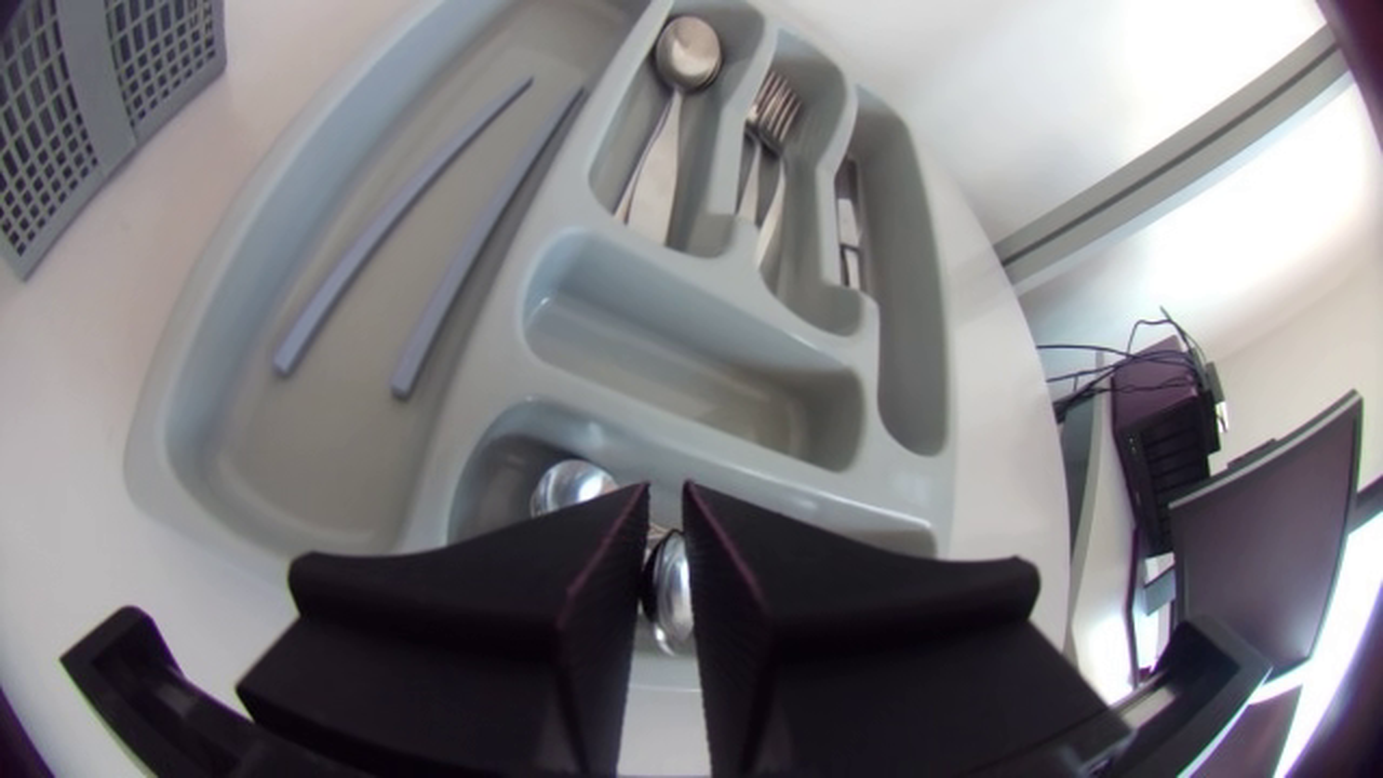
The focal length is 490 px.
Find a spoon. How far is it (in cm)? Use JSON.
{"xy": [567, 487], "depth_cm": 13.8}
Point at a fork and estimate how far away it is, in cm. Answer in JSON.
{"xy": [779, 109], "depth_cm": 28.2}
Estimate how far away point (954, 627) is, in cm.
4.0
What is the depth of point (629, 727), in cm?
13.1
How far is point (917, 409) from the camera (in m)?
0.209
